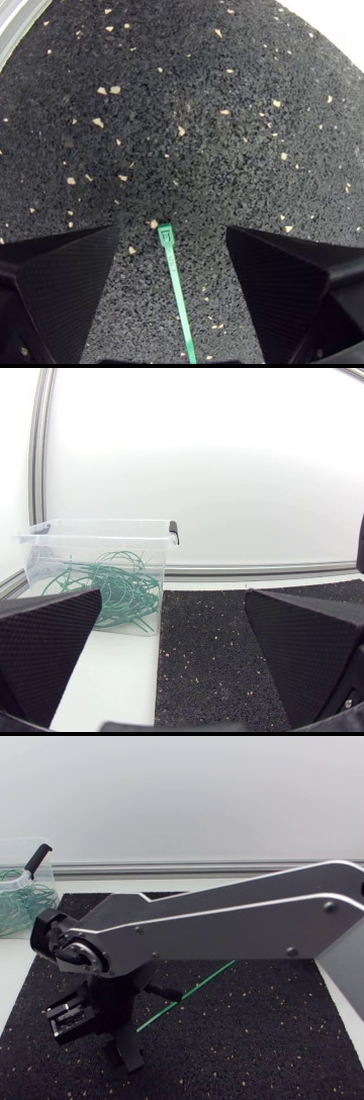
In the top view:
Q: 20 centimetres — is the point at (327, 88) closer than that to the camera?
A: yes
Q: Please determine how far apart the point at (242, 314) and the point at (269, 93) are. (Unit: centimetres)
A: approximately 15.7 centimetres
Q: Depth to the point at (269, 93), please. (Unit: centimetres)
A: approximately 14.0 centimetres
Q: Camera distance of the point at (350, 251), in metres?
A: approximately 0.054 metres
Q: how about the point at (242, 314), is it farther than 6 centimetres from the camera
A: yes
